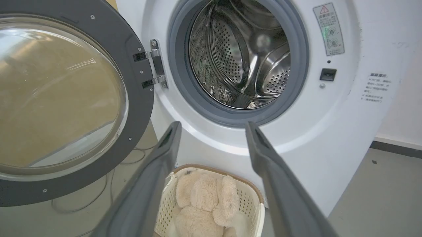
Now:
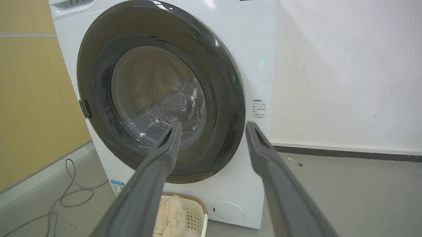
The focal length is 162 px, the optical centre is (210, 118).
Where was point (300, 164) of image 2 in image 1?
[374, 161]
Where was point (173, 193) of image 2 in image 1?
[226, 172]
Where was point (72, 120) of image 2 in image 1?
hidden
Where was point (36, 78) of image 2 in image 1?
hidden
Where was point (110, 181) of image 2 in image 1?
hidden
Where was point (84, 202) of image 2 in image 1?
[137, 162]
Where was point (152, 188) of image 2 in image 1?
on the gripper
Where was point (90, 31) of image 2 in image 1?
out of view
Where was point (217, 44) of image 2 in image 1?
out of view
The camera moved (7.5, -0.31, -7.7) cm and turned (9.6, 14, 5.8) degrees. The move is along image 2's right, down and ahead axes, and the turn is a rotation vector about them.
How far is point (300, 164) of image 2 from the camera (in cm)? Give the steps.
In image 1: (374, 161)
Lens distortion: too large to triangulate
Estimated depth: about 86.8 cm
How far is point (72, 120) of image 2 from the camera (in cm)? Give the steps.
In image 1: hidden, so can't triangulate
Estimated depth: about 100.2 cm
